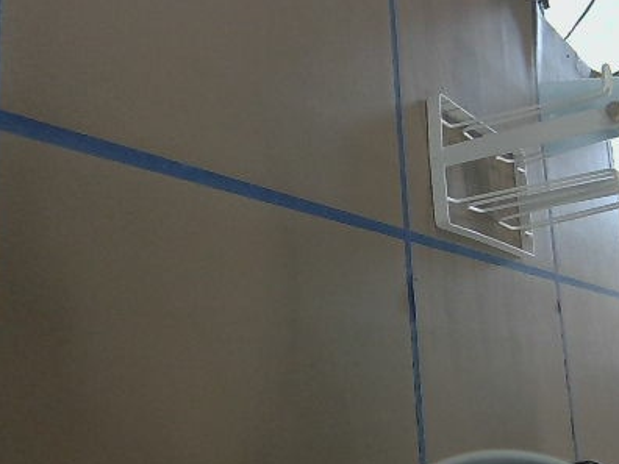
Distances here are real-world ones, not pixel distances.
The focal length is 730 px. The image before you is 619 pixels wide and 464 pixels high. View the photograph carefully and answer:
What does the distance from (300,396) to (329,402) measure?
0.033m

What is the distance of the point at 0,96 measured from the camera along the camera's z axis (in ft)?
1.087

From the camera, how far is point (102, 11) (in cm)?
39.0

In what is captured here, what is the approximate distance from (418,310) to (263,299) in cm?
20.9

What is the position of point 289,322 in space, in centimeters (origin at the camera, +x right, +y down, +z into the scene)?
(-1.3, 6.0, 48.0)

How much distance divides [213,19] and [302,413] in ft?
0.859

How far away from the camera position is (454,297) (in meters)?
0.692

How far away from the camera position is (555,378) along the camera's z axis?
2.925 feet

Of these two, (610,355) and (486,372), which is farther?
(610,355)

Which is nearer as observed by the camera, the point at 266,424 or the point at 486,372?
the point at 266,424

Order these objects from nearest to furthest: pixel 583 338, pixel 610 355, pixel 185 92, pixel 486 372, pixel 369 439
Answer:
1. pixel 185 92
2. pixel 369 439
3. pixel 486 372
4. pixel 583 338
5. pixel 610 355

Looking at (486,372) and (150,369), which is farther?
(486,372)

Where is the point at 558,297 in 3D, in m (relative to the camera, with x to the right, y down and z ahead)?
(0.321, 0.085, 0.946)

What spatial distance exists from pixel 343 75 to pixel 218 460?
32.2cm

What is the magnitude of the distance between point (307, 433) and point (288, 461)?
2.7 cm

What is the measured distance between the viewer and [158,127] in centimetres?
41.1

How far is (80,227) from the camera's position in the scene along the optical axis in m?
0.356

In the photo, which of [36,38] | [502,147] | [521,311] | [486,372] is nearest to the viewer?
[36,38]

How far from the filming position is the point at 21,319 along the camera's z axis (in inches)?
12.68

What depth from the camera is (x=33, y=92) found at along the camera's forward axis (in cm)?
34.6

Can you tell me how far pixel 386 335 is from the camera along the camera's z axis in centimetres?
58.0

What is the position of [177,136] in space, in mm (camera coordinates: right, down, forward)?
(-77, -56, 422)

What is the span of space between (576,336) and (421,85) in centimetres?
46.5
